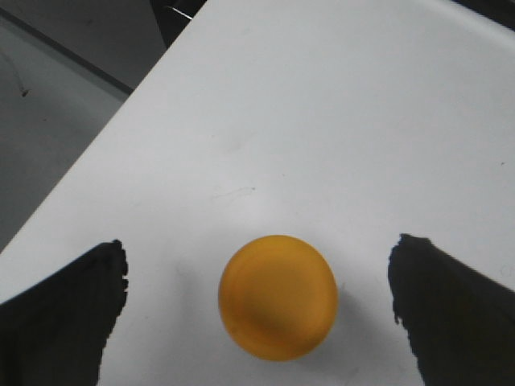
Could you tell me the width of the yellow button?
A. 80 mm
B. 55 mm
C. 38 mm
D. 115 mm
C. 38 mm
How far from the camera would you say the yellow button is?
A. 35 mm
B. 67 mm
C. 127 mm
C. 127 mm
